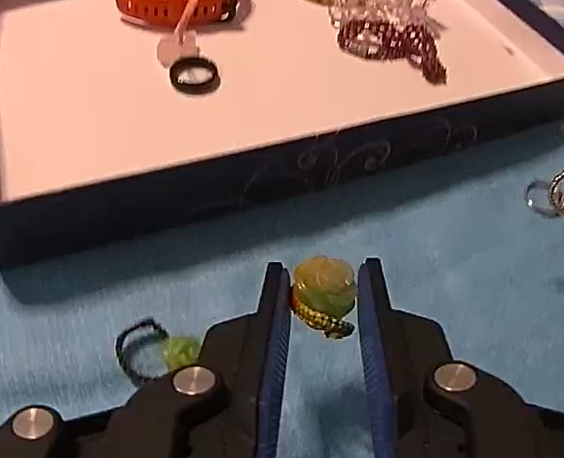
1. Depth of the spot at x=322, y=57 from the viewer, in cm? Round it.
26
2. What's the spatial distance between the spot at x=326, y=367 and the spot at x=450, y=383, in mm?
82
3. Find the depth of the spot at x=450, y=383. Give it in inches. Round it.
3
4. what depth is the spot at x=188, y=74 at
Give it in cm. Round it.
23
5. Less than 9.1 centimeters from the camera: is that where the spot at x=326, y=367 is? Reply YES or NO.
NO.
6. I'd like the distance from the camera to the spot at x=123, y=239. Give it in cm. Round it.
18
